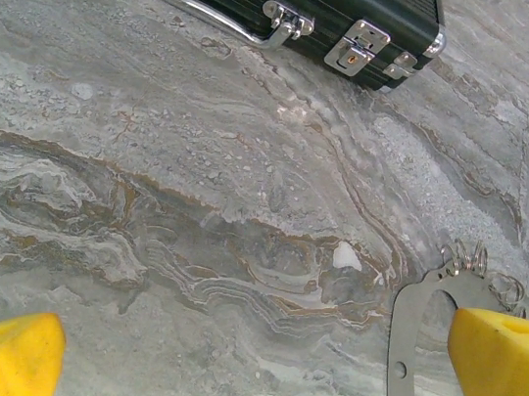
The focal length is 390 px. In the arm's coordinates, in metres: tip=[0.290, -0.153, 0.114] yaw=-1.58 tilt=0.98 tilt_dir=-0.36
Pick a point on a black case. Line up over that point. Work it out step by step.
Black case: pixel (360, 12)
Where the gripper would land: (156, 350)
Offset right in the image ~ 0.091 m
Offset up in the image ~ 0.194 m
Image right, in the arm's axes = (cos(yaw), sin(yaw)) = (cos(-1.58), sin(-1.58)) = (-0.009, -1.000)
Image up, in the arm's axes = (-sin(yaw), cos(yaw)) = (1.000, -0.009)
Move = offset right * image right + offset up * image up = 0.091 * (-0.009, -1.000) + 0.194 * (1.000, -0.009) = (0.193, -0.093) m
Target = tip + move = (0.290, -0.153) + (0.193, -0.093) = (0.483, -0.246) m
Length of the move = sqrt(0.193**2 + (-0.093)**2) = 0.214 m
Already lined up (within 0.02 m)? 0.214 >= 0.02, so no
